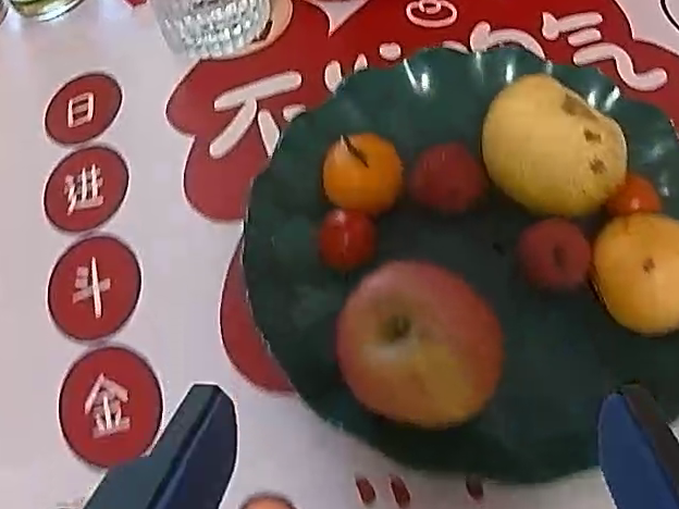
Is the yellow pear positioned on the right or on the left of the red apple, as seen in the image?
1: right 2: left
1
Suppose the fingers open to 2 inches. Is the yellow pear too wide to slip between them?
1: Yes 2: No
1
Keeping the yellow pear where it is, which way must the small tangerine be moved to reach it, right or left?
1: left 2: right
2
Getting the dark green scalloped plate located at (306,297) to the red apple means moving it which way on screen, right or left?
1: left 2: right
2
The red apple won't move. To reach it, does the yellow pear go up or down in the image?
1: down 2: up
1
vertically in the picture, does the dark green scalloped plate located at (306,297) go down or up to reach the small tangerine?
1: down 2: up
2
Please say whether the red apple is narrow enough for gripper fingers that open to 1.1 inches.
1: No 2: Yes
1
